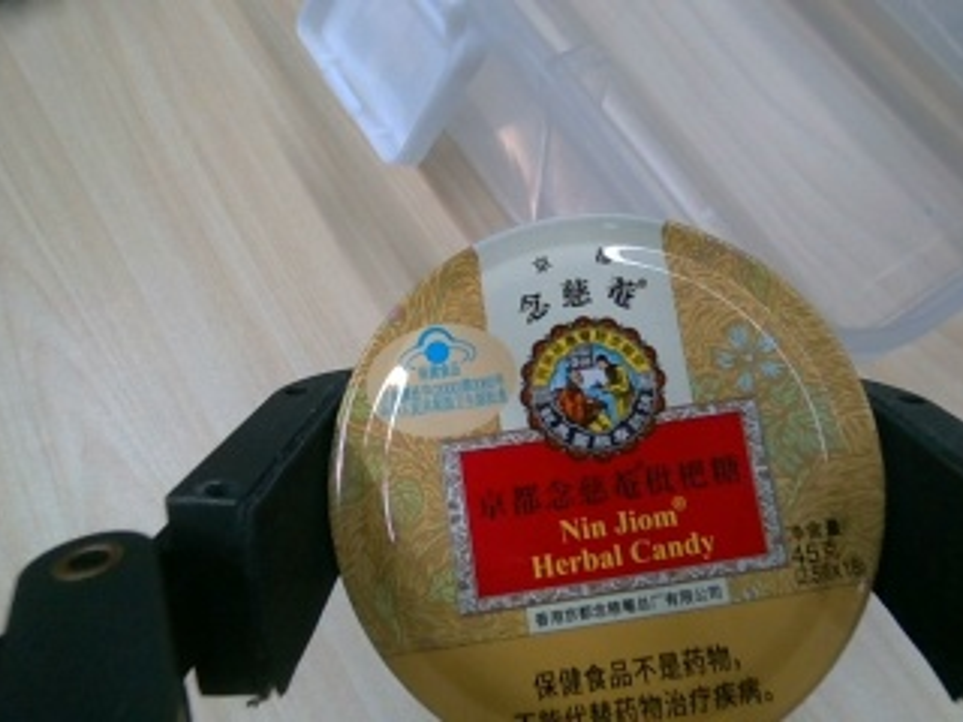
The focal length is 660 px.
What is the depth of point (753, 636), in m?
0.076
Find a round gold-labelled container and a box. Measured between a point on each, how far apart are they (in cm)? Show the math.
Round gold-labelled container: at (609, 488), depth ≈ 7.7 cm
Box: at (892, 139), depth ≈ 28.0 cm
Difference in the image plane ≈ 18.4 cm
Depth difference = 28.0 - 7.7 = 20.3 cm
Straight-line distance = √(difference in the image plane² + depth difference²) = √(18.4² + 20.3²) = 27.4 cm
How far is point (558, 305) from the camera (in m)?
0.079
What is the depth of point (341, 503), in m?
0.079
